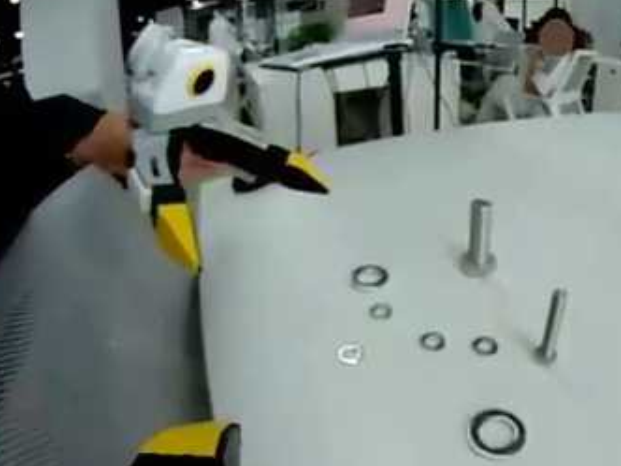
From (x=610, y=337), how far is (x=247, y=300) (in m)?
0.309

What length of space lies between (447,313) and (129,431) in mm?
266

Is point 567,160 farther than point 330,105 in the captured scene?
No

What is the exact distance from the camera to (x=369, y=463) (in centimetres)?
19.8

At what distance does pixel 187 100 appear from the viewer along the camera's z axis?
0.887 ft

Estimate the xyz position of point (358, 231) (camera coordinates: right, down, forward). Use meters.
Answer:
(0.052, -0.002, 0.431)

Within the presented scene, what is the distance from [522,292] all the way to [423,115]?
209.8 cm

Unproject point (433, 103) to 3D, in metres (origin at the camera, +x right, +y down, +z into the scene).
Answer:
(0.674, -0.761, 2.145)

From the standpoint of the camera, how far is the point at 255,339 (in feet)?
1.018

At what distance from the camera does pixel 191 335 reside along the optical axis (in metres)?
0.338

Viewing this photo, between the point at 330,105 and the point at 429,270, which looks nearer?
the point at 429,270

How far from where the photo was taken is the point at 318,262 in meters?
0.390

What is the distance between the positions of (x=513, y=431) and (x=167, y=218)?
24.9 centimetres

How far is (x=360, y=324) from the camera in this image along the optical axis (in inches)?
11.91

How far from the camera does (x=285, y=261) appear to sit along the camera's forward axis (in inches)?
15.90

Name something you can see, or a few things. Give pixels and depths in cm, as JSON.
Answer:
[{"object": "large washer", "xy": [496, 435], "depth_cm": 19.1}]

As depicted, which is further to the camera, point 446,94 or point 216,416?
point 446,94

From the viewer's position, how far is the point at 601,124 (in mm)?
729
